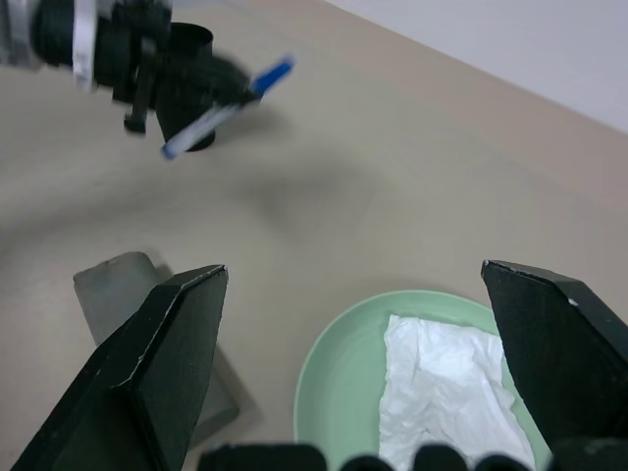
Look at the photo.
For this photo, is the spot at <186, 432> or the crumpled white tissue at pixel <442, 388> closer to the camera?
the spot at <186, 432>
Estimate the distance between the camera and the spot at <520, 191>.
42.3cm
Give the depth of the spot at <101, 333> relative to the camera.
25.9cm
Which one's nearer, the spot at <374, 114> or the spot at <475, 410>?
the spot at <475, 410>
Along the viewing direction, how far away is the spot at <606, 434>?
6.2cm
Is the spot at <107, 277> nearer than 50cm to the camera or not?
yes
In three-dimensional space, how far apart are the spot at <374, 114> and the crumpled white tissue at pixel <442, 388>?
36.5cm
